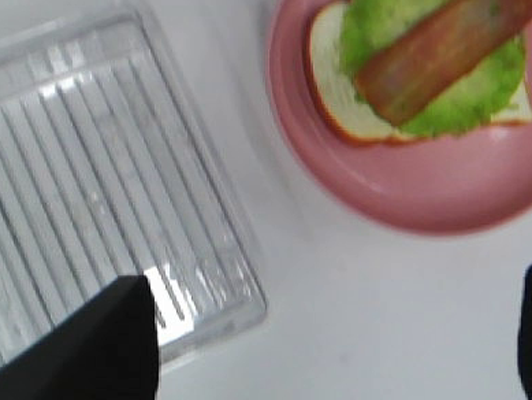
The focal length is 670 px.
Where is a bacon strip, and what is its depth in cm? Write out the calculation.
Pixel: (398, 81)
Edge pixels: (427, 18), (468, 71)
Span in pixels = sqrt((468 - 427)**2 + (71 - 18)**2) = 67 px
Physical span ~ 4.1 cm
Depth = focal length * physical span / span in pixels = 670 * 4.1 / 67 = 41.0 cm
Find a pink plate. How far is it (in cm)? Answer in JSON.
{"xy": [468, 182], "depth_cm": 43.3}
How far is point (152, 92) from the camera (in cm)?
41.6
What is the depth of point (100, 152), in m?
0.407
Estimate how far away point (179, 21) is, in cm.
42.5
